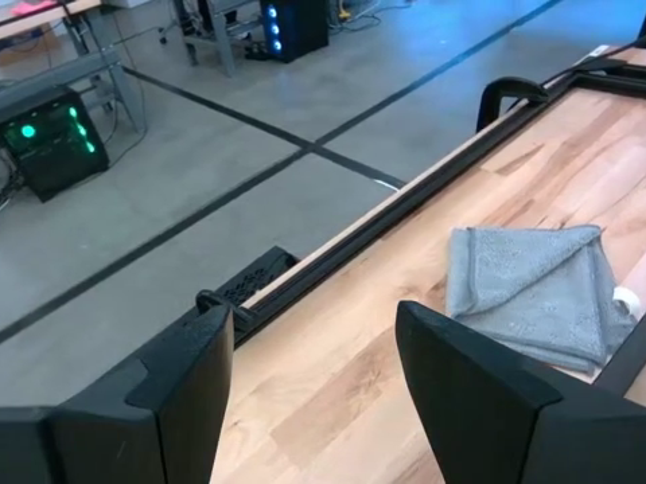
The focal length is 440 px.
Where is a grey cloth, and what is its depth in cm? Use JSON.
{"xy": [529, 276], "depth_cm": 43.9}
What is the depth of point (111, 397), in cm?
6.2
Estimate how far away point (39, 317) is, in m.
1.77
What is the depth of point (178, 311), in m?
1.67
